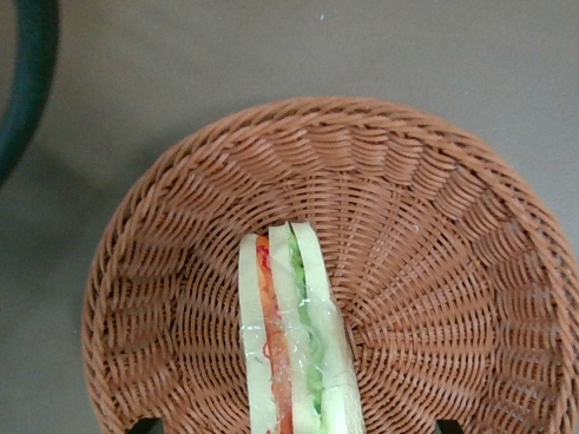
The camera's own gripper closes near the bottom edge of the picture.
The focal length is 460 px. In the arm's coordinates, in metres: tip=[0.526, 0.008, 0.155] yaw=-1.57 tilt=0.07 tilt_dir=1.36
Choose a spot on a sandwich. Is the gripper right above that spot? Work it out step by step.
Sandwich: at (296, 366)
Where the gripper would land: (319, 368)
Error right in the picture ≈ -0.012 m
Error up in the picture ≈ 0.000 m
Picture right, in the arm's axes = (cos(yaw), sin(yaw)) = (cos(-1.57), sin(-1.57)) = (0.001, -1.000)
Picture up, in the arm's axes = (-sin(yaw), cos(yaw)) = (1.000, 0.001)
Move = error right × picture right + error up × picture up = -0.012 × (0.001, -1.000) + 0.000 × (1.000, 0.001) = (0.000, 0.012) m
Goal = tip + move = (0.526, 0.008) + (0.000, 0.012) = (0.526, 0.020) m
Distance to move = √(0.000² + 0.012²) = 0.012 m
Lined up (within 0.02 m)? 0.012 < 0.02, so yes
